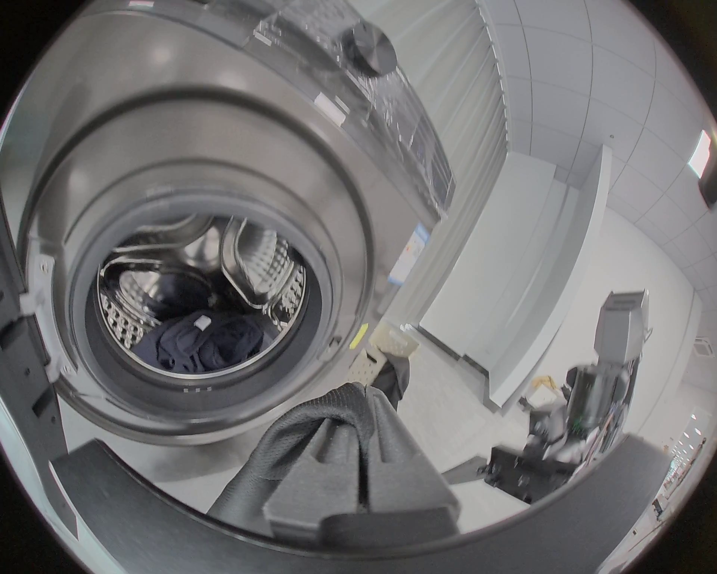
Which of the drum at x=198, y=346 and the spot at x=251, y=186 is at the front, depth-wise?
the spot at x=251, y=186
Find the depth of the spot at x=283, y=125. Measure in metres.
0.120 m
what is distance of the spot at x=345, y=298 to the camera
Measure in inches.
11.2 in
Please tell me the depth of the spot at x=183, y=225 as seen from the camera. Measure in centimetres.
29.4 cm
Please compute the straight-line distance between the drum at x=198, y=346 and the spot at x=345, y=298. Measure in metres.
0.344 m
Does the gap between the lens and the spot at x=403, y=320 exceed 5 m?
no
